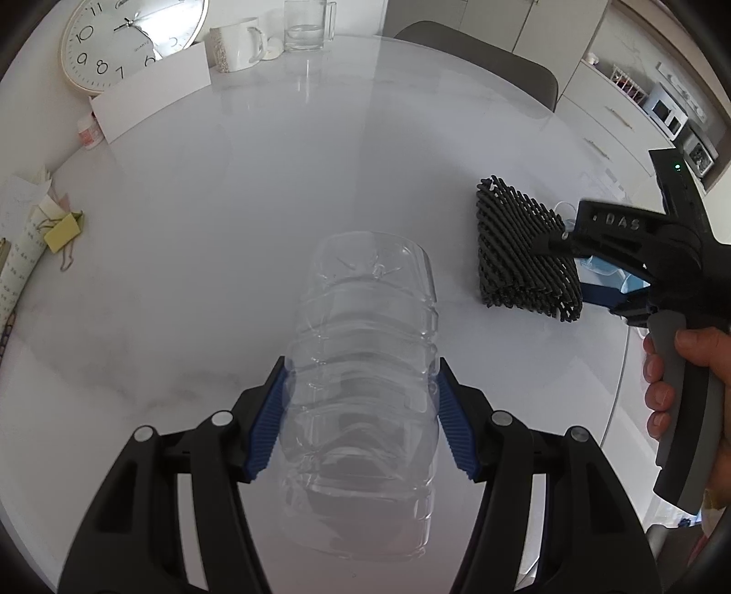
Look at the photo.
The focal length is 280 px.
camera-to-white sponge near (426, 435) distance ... Can't see any white sponge
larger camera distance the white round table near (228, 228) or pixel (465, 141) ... Pixel (465, 141)
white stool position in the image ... No white stool visible
